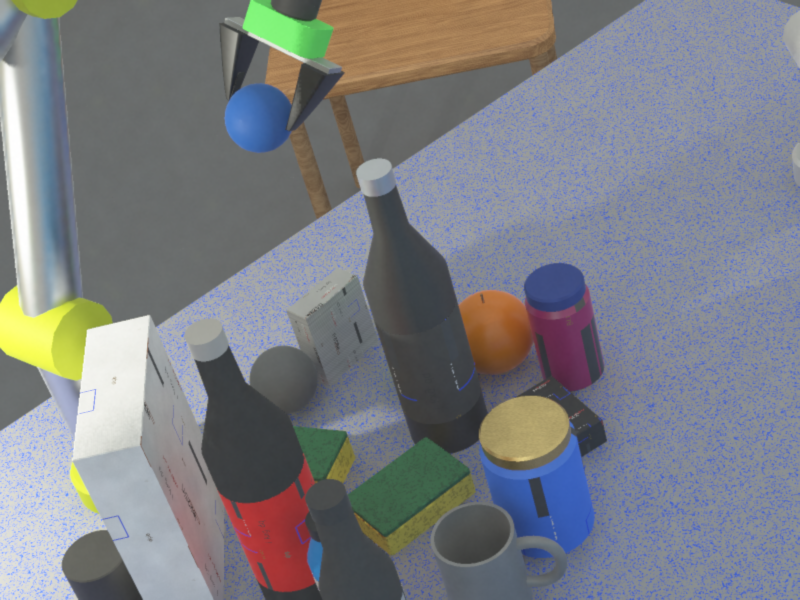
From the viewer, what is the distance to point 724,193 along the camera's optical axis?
5.540 feet

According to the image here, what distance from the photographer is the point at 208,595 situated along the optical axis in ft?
4.503

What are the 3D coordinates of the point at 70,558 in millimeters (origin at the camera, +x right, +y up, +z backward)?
(-289, -227, -1408)

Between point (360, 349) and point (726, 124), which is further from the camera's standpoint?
point (726, 124)

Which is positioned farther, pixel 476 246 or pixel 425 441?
pixel 476 246

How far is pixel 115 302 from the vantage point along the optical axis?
286.1 cm

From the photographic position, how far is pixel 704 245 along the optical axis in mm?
1631

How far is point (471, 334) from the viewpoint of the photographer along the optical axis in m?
1.510

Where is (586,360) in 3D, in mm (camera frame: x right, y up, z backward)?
(173, -56, -1486)

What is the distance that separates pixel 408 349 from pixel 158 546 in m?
0.274

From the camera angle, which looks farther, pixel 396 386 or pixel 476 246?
pixel 476 246

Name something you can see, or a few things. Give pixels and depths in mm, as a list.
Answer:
- box [148, 465]: 1273 mm
- jar [563, 325]: 1454 mm

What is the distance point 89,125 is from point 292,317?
192.4cm

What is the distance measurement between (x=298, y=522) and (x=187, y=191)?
184.8 centimetres

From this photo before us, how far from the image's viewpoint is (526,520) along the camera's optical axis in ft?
4.364

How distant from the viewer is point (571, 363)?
58.37 inches

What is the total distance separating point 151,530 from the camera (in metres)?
1.318

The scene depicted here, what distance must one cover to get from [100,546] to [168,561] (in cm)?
9.7
